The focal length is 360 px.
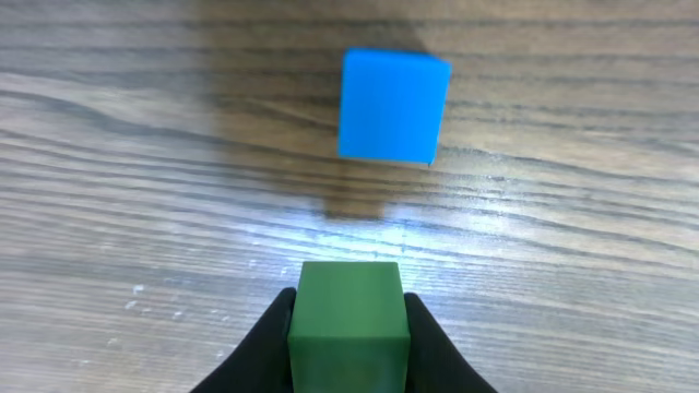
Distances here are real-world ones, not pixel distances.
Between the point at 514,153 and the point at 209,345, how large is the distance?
0.155 metres

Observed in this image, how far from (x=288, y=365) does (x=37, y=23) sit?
0.126m

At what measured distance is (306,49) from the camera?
10.9 cm

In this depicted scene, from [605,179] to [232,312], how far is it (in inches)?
6.14

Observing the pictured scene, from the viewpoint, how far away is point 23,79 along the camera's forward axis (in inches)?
4.57

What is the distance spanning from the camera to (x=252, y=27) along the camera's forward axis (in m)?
0.107

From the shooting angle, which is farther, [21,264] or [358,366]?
[21,264]

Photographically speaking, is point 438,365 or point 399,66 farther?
point 399,66

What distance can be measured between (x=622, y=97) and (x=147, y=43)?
15.0 cm

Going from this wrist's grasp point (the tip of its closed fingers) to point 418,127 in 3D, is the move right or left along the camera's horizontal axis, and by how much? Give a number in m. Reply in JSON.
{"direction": "right", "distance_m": 0.018}

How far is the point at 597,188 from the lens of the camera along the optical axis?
126 mm

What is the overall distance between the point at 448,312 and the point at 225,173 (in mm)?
108

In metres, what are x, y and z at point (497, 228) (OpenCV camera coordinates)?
(0.056, 0.011, 0.135)

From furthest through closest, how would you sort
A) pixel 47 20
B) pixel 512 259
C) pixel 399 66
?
pixel 512 259
pixel 47 20
pixel 399 66

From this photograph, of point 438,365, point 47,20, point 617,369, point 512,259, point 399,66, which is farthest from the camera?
point 617,369

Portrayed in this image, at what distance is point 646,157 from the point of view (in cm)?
12.1

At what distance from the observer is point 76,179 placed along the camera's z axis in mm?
131

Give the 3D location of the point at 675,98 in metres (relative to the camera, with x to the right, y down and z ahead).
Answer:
(0.103, -0.032, 0.112)

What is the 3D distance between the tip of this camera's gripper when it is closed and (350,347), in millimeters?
24

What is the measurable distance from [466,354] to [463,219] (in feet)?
0.234

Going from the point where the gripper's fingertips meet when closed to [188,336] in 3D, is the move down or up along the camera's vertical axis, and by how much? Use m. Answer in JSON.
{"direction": "down", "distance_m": 0.033}

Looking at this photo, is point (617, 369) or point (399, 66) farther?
point (617, 369)

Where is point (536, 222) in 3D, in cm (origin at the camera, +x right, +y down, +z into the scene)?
(7.0, 0.8, 13.3)

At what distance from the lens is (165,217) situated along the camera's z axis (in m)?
0.137

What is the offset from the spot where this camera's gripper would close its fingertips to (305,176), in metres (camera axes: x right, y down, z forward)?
(-0.015, -0.039, 0.028)

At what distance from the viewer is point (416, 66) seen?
0.281 ft

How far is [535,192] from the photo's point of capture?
12.7cm
